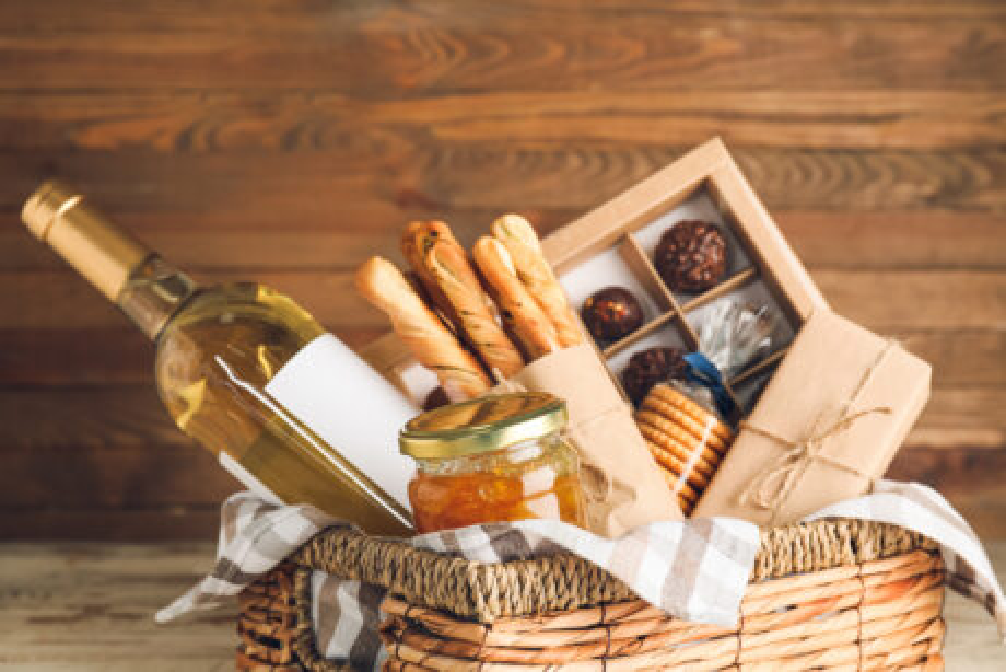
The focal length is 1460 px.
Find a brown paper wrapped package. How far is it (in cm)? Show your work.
Pixel: (821, 425)
Opposite edges: (731, 515), (897, 346)
Size in the image = sqrt((897 - 731)**2 + (515 - 346)**2) = 237 px
Real size ~ 11.6 cm
Distance = focal length * real size / size in the image = 1460 * 11.6 / 237 = 71.5 cm
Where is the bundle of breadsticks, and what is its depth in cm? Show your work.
Pixel: (519, 353)
Opposite edges: (405, 230), (674, 517)
Size in the image = sqrt((674 - 405)**2 + (517 - 230)**2) = 393 px
Real size ~ 19.3 cm
Distance = focal length * real size / size in the image = 1460 * 19.3 / 393 = 71.7 cm
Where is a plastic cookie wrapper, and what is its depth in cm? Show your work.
Pixel: (703, 399)
Opposite edges: (668, 484), (746, 305)
Size in the image = sqrt((746 - 668)**2 + (484 - 305)**2) = 195 px
Real size ~ 9.9 cm
Distance = focal length * real size / size in the image = 1460 * 9.9 / 195 = 74.1 cm
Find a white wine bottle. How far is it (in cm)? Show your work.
Pixel: (246, 375)
Opposite edges: (31, 195), (407, 515)
Size in the image = sqrt((407 - 31)**2 + (515 - 195)**2) = 494 px
Real size ~ 24.3 cm
Distance = focal length * real size / size in the image = 1460 * 24.3 / 494 = 71.8 cm
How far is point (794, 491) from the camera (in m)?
0.70
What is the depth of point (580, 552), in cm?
57.7
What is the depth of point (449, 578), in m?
0.58
